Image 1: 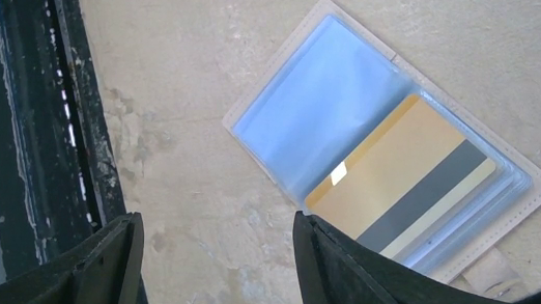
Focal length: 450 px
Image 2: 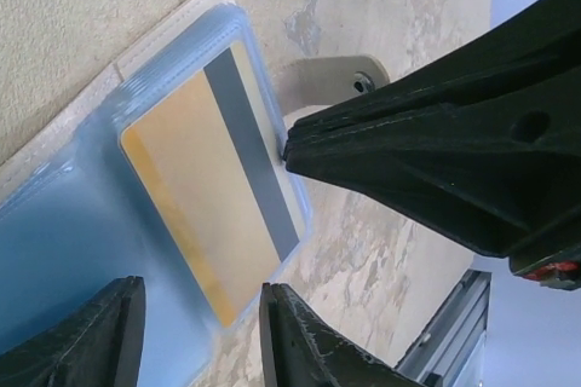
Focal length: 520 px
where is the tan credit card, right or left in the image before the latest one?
Right.
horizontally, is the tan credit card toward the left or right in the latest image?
Left.
